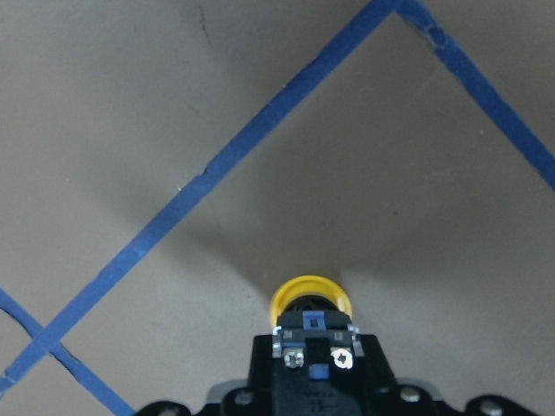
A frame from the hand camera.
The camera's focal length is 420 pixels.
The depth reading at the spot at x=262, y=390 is 11.7 centimetres.
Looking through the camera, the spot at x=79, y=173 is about 20.6 centimetres away.
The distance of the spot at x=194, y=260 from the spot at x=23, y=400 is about 12.5 centimetres.
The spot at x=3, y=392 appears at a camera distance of 22.7 centimetres.
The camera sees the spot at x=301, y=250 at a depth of 20.8 centimetres.
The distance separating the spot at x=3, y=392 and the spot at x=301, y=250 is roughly 18.1 centimetres.
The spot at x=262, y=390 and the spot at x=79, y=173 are 14.5 centimetres apart.
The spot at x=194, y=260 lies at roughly 21.1 centimetres from the camera.
